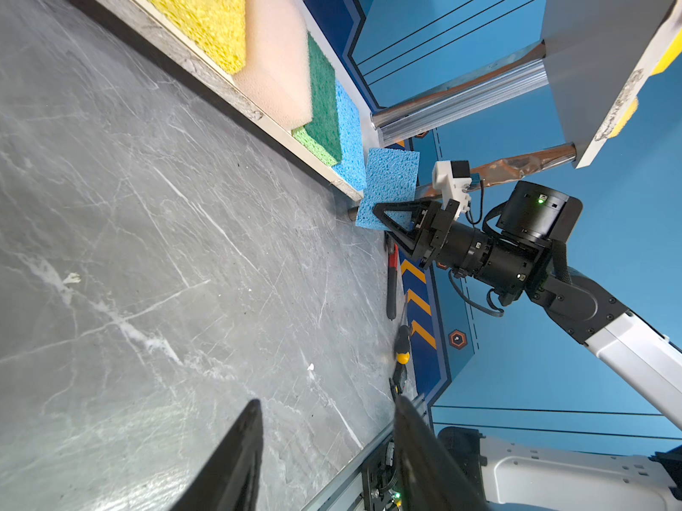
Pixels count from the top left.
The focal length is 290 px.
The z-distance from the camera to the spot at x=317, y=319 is 0.361 m.
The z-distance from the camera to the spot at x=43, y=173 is 0.148 m.
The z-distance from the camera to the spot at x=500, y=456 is 0.410 m.
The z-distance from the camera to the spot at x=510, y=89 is 0.783 m.
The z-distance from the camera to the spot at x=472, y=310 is 0.746 m.
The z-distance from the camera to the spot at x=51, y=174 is 0.150 m.
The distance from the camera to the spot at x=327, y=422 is 0.344 m.
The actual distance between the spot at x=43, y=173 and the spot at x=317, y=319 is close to 0.276 m.
